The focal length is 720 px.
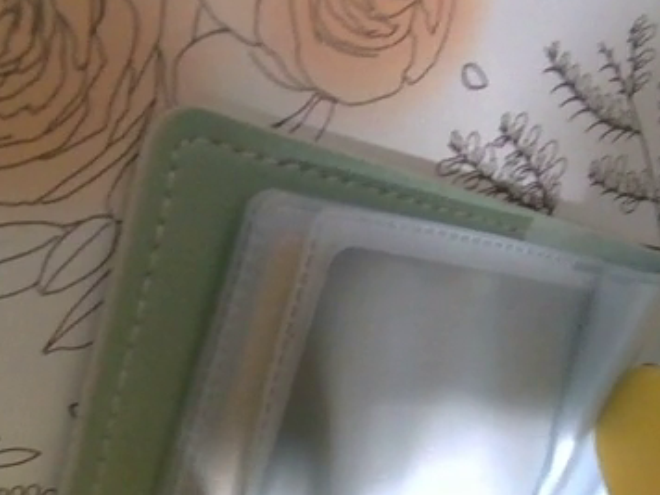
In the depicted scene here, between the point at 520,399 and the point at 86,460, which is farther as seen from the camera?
the point at 520,399

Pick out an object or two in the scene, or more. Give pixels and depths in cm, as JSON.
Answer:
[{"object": "card holder", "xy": [143, 355], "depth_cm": 8.4}, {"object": "glossy sleeve", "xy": [449, 410], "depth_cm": 10.4}]

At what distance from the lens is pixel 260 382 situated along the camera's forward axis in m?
0.09

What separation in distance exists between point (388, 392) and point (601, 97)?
0.06 m

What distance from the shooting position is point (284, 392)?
0.09m

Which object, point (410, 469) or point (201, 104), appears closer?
point (201, 104)

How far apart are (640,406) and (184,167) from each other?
77mm

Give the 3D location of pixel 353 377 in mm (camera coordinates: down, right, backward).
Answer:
(17, 3, -93)

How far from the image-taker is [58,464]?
0.09 metres

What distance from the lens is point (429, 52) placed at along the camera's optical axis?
94mm

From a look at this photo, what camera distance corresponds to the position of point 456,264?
98 mm

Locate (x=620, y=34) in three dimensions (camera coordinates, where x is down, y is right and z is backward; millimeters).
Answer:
(-31, 42, -110)

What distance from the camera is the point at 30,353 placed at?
0.262 ft

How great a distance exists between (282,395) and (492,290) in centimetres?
3.4

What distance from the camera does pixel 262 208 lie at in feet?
0.27

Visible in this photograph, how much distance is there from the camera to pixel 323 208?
8.7 cm

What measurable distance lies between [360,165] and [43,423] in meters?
0.05
